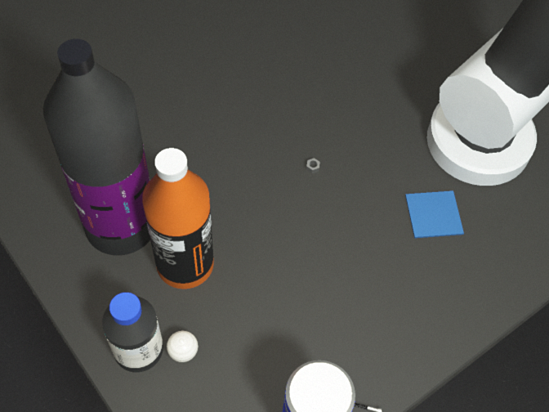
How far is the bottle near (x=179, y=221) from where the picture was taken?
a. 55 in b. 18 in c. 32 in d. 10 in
c.
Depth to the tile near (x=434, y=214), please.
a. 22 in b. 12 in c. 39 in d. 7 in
c.
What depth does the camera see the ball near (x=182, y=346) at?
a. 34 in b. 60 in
a.
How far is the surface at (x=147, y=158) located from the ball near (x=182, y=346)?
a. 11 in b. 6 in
a.
